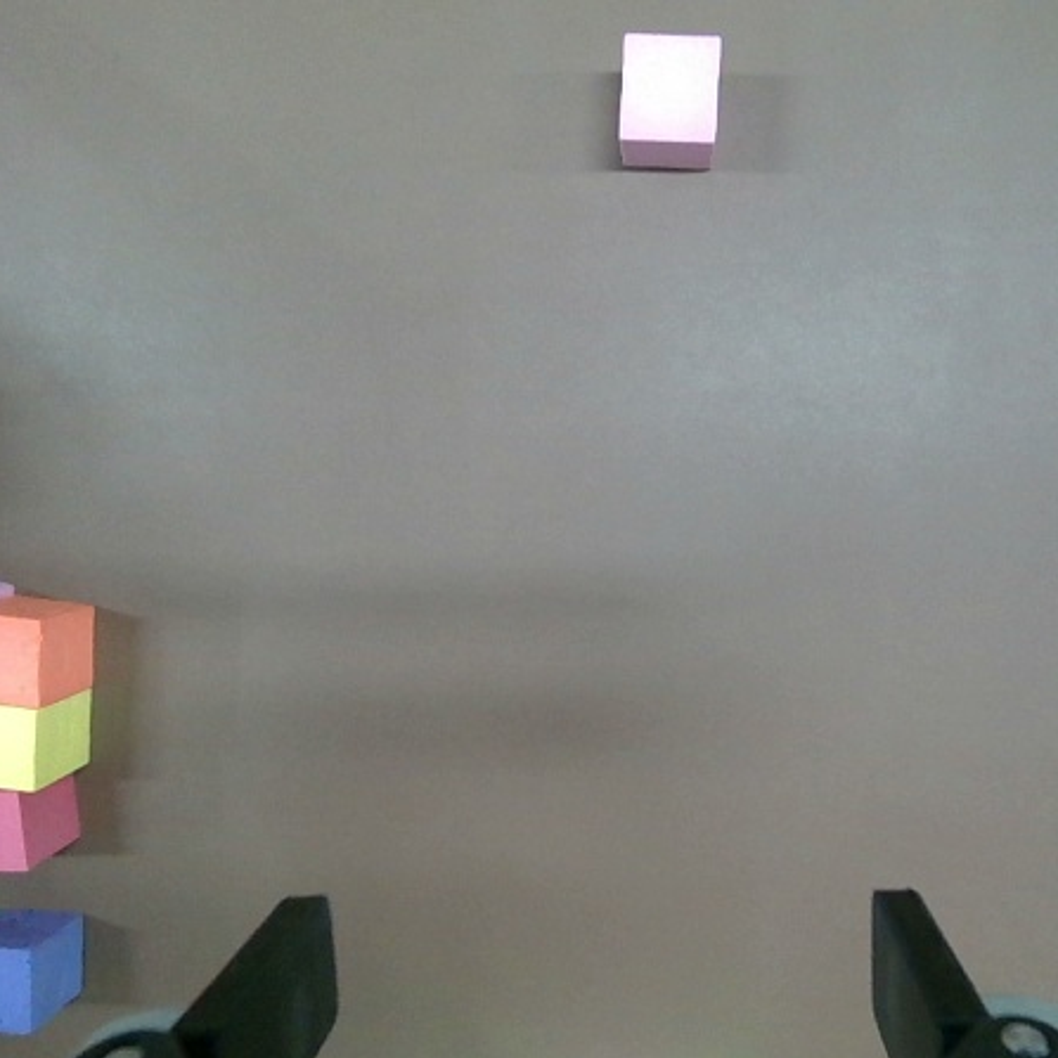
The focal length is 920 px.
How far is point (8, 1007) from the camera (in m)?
0.644
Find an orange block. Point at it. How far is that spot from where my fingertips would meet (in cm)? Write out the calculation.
Where the fingertips would meet: pixel (605, 905), depth ≈ 16.4 cm
Orange block: pixel (22, 649), depth ≈ 60.4 cm
Forward = object depth − fingertip depth = 60.4 − 16.4 = 44.0 cm
Right of the fingertips ≈ -41.8 cm
Down from the fingertips ≈ -0.8 cm
Distance = √(forward² + right² + down²) = √(44.0² + (-41.8)² + (-0.8)²) = 60.7 cm
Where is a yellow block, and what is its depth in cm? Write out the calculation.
Position in the image: (1, 746)
Edge pixels: (17, 708), (17, 789)
Apparent size = 789 − 708 = 81 px
True size ≈ 5.6 cm
Depth = focal length × true size ÷ apparent size = 920 × 5.6 ÷ 81 = 63.6 cm
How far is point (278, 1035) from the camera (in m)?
0.127
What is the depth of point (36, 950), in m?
0.646
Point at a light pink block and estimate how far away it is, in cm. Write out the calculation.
Position in the image: (668, 105)
Edge pixels: (620, 99), (717, 103)
Apparent size = √((717 − 620)² + (103 − 99)²) = 97 px
True size ≈ 5.9 cm
Depth = focal length × true size ÷ apparent size = 920 × 5.9 ÷ 97 = 56.0 cm
